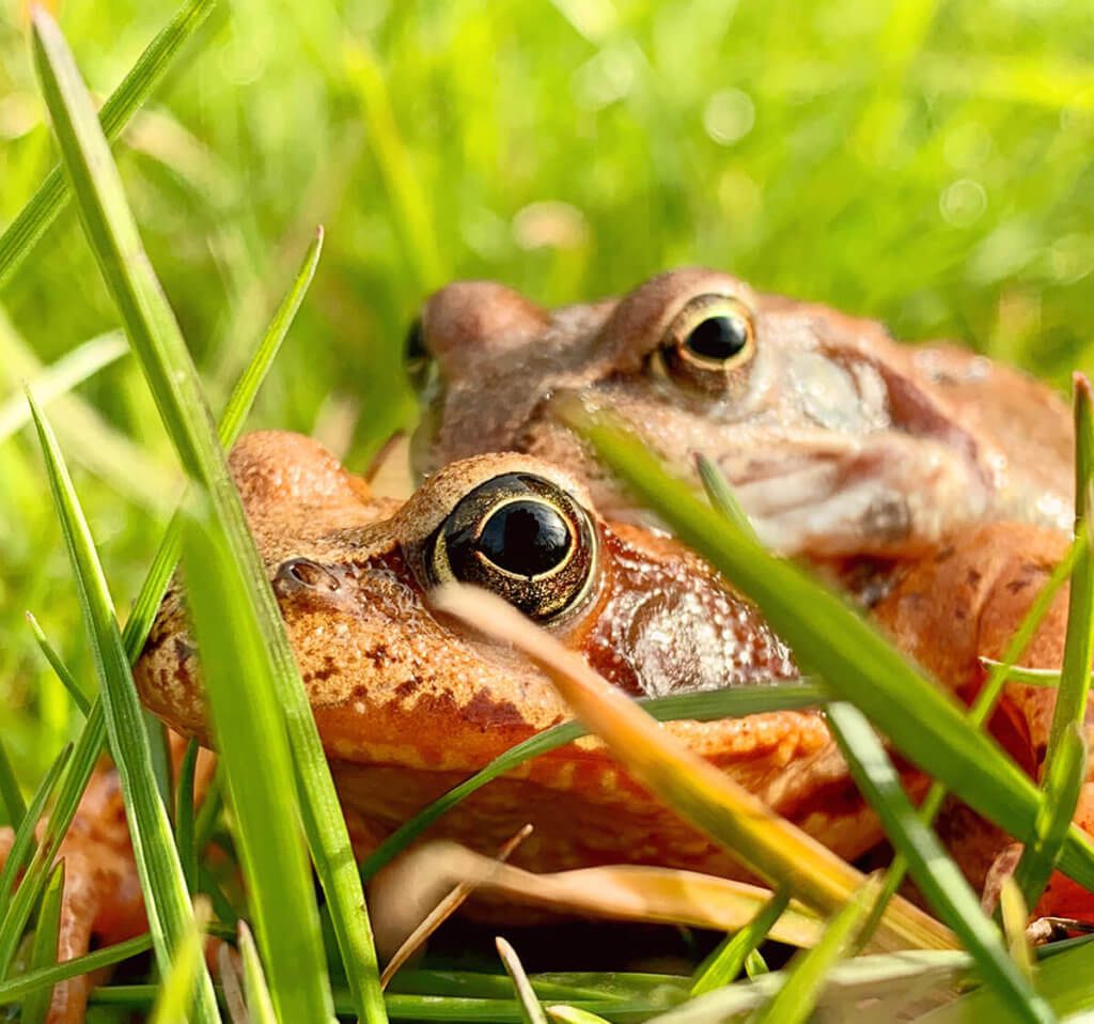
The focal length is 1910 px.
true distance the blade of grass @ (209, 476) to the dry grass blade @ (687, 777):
2 cm
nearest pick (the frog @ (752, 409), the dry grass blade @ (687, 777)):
the dry grass blade
